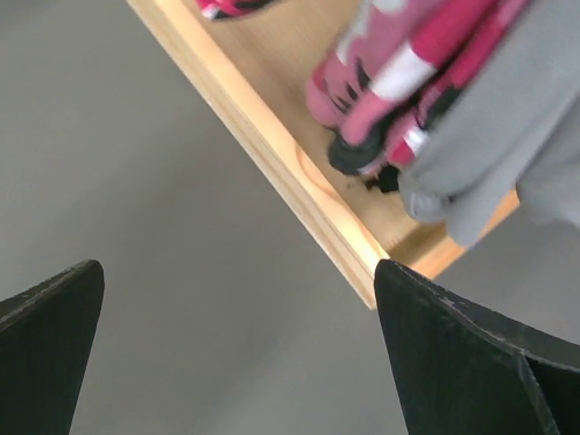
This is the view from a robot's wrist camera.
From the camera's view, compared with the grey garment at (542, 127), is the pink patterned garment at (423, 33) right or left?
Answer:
left
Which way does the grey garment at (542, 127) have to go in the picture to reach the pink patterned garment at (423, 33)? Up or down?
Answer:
up
